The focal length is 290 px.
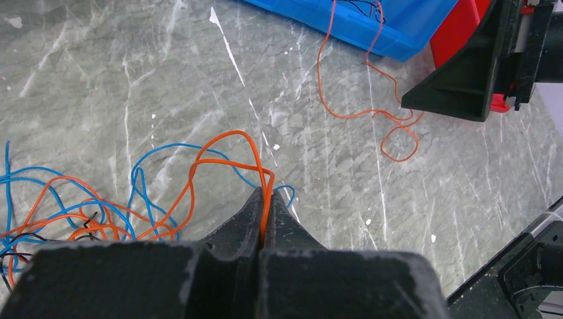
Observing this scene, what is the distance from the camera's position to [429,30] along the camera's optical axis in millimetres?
346

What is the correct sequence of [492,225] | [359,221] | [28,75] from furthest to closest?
[492,225], [359,221], [28,75]

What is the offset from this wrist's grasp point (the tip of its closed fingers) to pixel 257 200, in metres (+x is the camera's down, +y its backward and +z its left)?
(-0.001, 0.028, 0.004)

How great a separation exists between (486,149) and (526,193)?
110 millimetres

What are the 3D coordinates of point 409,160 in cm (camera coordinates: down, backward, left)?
(-0.1, -39.1, -17.7)

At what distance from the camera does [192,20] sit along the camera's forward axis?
31.2 centimetres

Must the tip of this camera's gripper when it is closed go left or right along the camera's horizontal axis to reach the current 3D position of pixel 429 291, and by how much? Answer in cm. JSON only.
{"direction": "right", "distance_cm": 2.2}

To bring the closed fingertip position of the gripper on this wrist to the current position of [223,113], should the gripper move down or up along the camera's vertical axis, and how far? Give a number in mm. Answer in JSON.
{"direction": "up", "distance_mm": 67}

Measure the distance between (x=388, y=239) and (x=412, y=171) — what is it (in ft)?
0.34

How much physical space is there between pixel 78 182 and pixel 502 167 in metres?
0.58

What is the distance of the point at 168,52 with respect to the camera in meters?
0.29

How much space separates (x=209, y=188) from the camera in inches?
11.03

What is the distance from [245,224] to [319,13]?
30.6 cm

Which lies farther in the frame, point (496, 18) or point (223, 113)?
point (223, 113)

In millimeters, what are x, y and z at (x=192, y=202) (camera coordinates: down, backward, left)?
(38, -269, 83)

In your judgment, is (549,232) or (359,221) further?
(549,232)

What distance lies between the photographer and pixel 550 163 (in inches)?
20.77

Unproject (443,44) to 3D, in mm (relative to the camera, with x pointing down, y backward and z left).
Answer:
(-182, -441, -252)

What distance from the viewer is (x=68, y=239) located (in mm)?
228

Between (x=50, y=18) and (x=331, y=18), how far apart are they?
281 mm

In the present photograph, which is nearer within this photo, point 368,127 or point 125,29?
point 125,29

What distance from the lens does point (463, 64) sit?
24.5 cm

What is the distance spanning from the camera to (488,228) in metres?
0.42

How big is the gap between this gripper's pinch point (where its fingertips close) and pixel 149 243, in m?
0.12

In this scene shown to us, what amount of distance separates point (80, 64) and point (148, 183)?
0.412 ft

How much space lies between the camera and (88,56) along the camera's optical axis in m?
0.26

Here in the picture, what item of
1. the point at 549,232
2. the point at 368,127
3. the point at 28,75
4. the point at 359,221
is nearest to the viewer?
the point at 28,75
